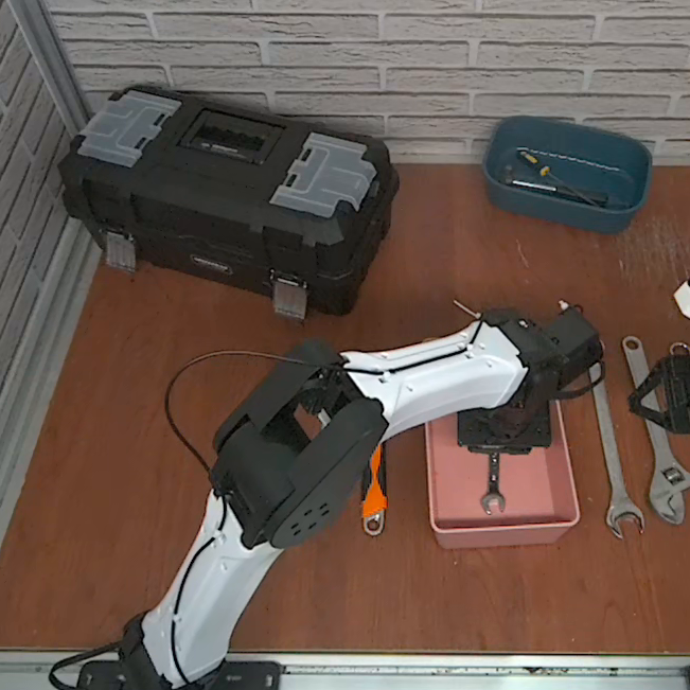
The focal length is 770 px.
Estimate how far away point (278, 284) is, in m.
0.99
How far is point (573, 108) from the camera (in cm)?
119.2
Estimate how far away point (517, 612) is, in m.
0.81
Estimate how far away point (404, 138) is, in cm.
123.8
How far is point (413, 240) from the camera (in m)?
1.13
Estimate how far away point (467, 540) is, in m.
0.84
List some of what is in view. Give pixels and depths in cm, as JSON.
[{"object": "screwdriver in teal bin", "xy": [547, 171], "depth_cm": 120.3}, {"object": "teal plastic bin", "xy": [579, 173], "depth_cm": 121.4}, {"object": "black plastic toolbox", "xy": [331, 198], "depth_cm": 93.8}]
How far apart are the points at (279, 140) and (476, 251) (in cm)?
32.4
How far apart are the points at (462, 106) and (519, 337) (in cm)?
58.0
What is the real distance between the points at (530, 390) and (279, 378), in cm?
24.5
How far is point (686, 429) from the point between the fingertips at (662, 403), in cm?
9.3
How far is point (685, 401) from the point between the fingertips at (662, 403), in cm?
9.6
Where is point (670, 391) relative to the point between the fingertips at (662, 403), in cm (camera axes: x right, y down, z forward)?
-2.1, -3.0, -9.0
